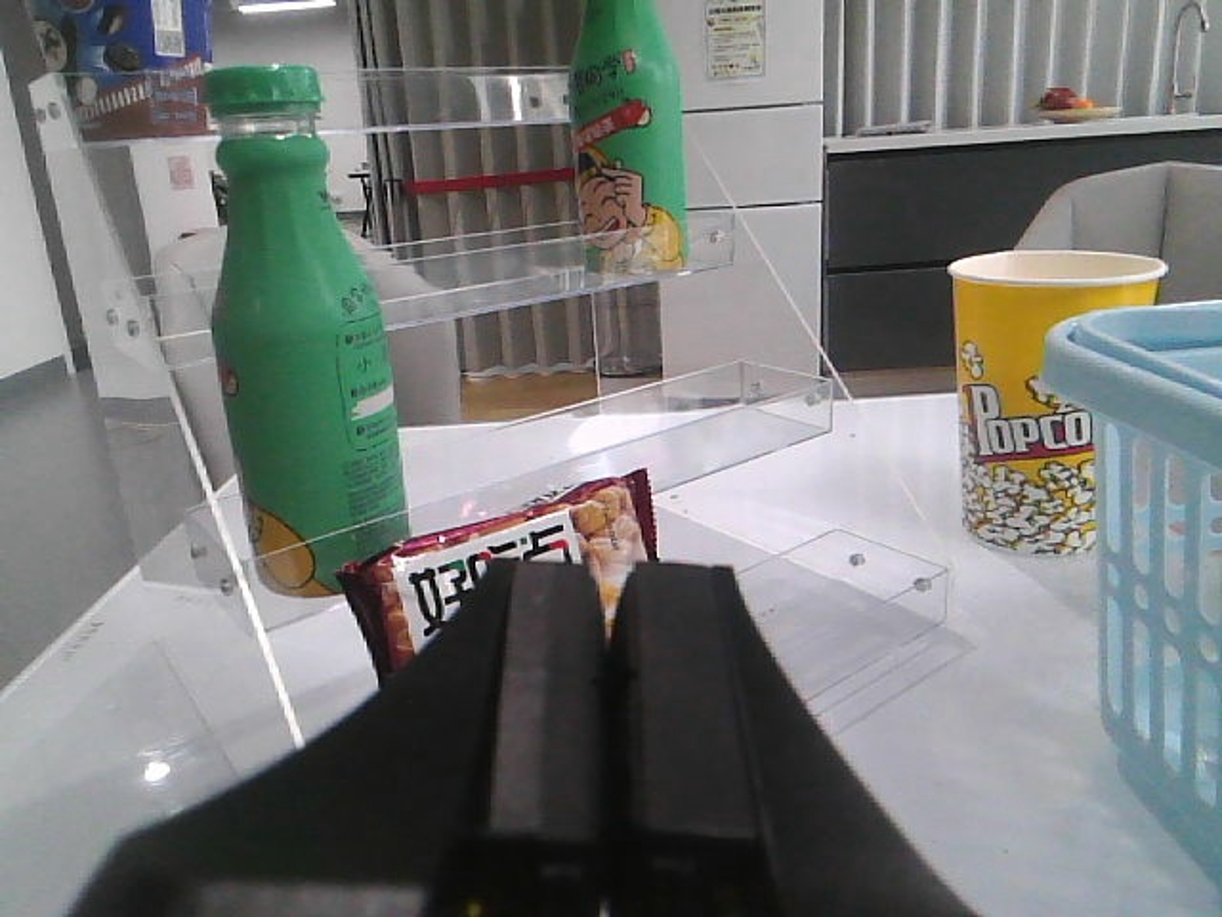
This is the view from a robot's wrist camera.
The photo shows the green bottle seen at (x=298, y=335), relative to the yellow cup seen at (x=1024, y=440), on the left.
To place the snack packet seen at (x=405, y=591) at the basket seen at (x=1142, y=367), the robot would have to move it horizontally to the right in the image.
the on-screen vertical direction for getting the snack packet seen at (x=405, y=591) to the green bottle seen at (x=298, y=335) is up
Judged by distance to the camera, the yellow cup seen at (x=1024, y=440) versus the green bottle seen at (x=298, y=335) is farther.
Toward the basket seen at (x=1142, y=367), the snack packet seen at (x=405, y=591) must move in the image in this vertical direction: up.
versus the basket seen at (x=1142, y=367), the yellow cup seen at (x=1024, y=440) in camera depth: farther
